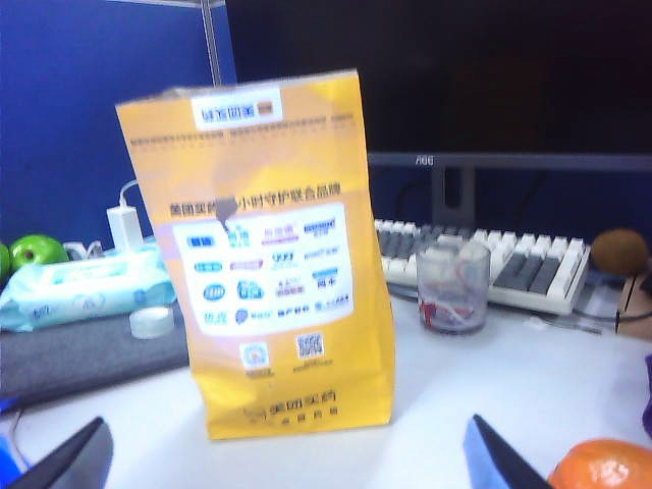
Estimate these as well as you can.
Quick sanity check: is the orange closer than 20 in to the end effector tips? Format: JSON
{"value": true}

Are the gripper fingertips closer than 19 in to the yellow paper bag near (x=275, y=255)? Format: JSON
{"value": true}

